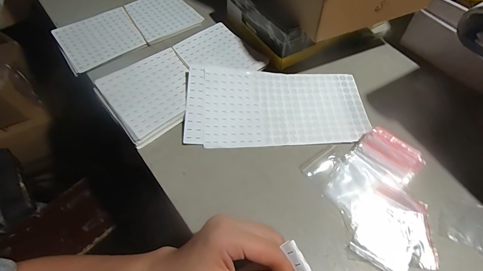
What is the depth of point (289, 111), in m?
0.399
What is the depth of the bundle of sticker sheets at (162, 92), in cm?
44.3
